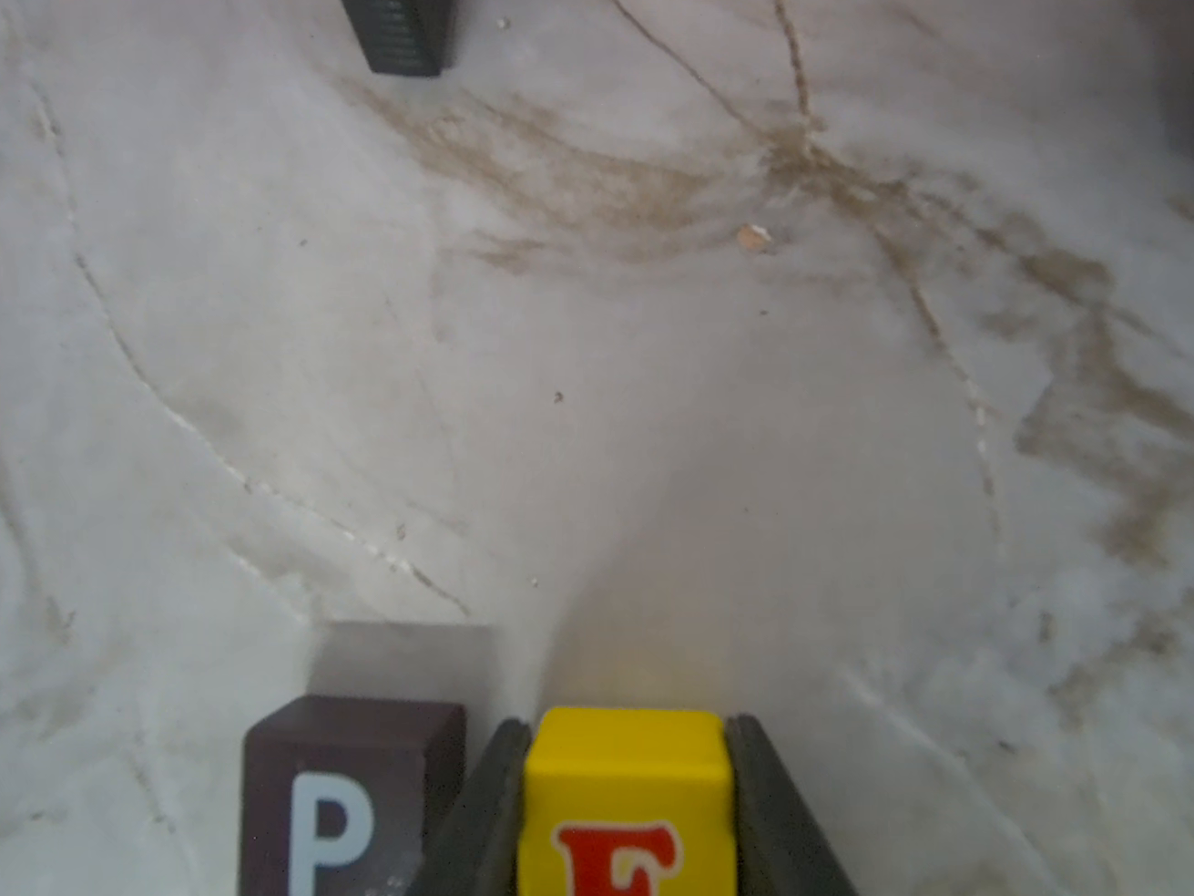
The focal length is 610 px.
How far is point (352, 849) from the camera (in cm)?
9.0
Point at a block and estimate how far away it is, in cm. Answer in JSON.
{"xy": [627, 863], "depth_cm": 7.8}
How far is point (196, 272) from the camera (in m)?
0.116
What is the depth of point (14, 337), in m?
0.120
